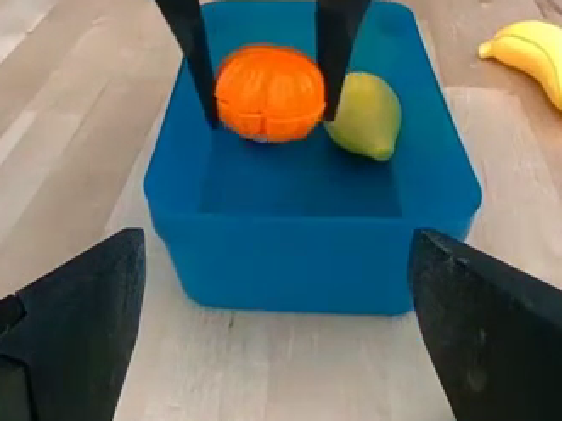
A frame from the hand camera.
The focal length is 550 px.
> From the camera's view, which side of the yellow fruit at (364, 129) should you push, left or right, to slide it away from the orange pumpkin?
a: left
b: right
a
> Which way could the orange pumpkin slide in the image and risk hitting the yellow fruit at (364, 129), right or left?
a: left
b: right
b
